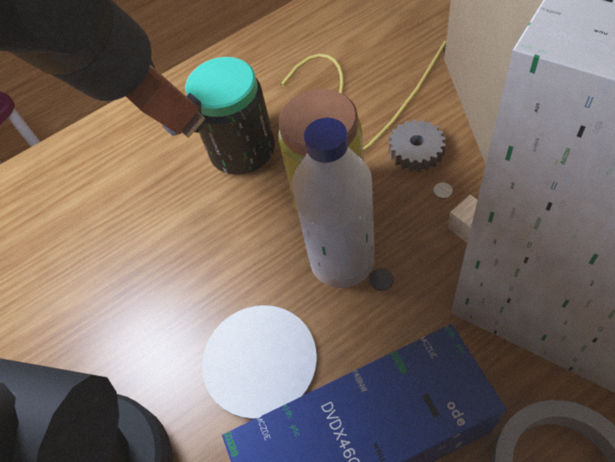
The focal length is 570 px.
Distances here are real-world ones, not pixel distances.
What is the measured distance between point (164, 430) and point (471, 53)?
0.449m

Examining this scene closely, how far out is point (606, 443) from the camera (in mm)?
422

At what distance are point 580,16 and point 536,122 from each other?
51 mm

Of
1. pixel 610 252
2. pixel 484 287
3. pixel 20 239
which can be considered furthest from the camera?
pixel 20 239

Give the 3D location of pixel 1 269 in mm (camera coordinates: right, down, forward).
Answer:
(-313, 39, 588)

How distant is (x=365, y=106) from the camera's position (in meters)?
0.647

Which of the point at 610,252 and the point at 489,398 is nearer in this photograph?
the point at 610,252

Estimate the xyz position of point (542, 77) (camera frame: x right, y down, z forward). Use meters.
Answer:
(0.107, -0.070, 0.261)

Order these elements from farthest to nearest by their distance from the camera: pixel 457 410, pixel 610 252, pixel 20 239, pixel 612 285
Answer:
pixel 20 239
pixel 457 410
pixel 612 285
pixel 610 252

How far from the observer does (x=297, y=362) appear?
49.6 centimetres

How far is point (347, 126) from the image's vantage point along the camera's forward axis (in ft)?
1.555

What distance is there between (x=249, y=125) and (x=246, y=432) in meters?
0.288

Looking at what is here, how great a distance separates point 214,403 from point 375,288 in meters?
0.174

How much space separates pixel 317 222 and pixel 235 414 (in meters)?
0.176

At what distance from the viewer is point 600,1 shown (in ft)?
0.877

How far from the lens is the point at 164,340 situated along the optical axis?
0.525 meters

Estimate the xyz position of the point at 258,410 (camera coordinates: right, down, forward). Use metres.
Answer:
(-0.041, 0.149, 0.478)

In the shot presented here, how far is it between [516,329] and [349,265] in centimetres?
14.5

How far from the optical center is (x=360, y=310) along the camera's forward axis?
0.518 m

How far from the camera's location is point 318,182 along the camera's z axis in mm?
416

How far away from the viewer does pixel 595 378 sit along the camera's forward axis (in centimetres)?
45.5

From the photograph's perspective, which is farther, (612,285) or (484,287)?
(484,287)
